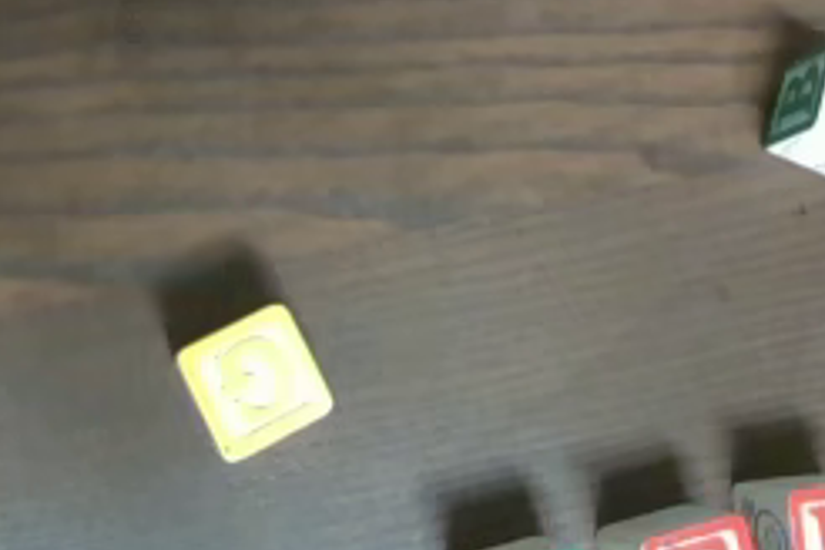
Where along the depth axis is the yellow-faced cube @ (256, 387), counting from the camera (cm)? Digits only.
27.0
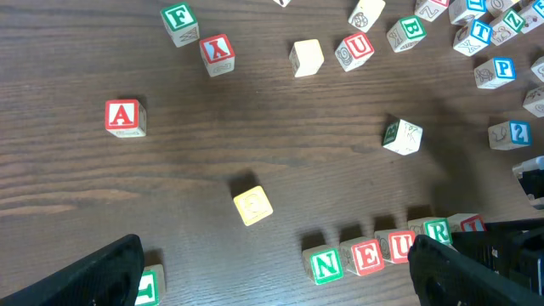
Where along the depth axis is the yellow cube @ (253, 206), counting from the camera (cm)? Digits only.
27.0
